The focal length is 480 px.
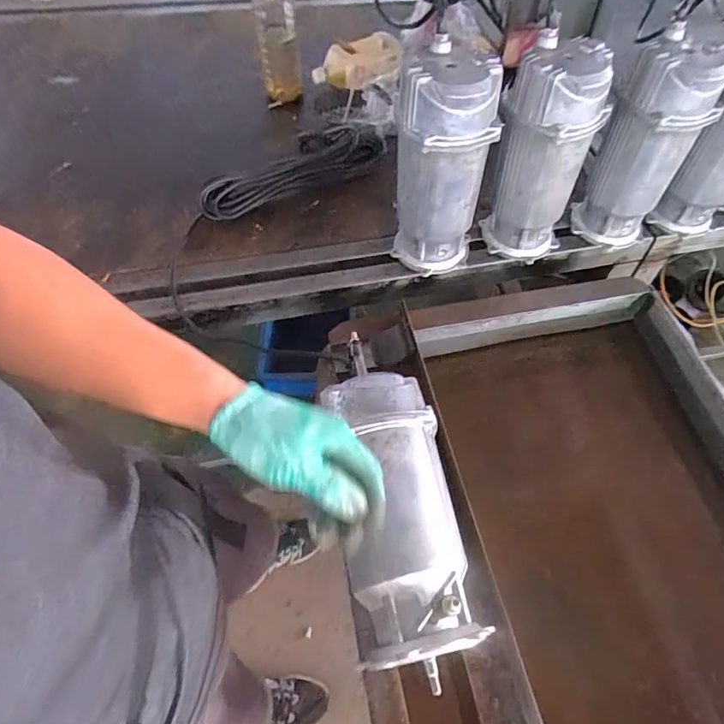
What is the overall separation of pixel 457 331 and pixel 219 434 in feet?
1.592

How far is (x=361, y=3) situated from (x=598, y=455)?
4.406 ft

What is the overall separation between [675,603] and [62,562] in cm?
77.3

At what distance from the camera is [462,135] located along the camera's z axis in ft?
2.020

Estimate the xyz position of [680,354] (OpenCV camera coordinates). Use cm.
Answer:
(53.1, -1.3, 75.1)

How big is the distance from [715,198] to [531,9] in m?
0.605

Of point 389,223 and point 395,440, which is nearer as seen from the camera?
point 395,440

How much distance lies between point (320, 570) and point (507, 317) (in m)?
0.883

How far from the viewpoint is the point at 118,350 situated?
381mm

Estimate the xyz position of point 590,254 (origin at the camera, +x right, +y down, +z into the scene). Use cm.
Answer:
(42.0, -19.7, 84.8)

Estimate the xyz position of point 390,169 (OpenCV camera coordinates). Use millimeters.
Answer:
(60, -369, 933)

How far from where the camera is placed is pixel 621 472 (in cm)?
74.2

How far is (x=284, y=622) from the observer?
124.8 cm

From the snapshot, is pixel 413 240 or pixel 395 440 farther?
pixel 413 240

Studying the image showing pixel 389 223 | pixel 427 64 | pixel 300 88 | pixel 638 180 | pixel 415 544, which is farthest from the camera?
pixel 300 88

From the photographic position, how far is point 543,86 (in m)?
0.598

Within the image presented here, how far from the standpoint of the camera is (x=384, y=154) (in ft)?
3.073

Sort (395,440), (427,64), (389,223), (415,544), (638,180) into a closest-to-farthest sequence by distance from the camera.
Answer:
1. (415,544)
2. (395,440)
3. (427,64)
4. (638,180)
5. (389,223)

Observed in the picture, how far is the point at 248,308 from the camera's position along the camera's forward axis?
797 mm

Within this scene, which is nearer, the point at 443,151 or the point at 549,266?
the point at 443,151

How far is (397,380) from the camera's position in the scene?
1.848ft

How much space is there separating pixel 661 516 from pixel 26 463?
0.793 meters

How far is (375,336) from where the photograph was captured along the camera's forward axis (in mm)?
727
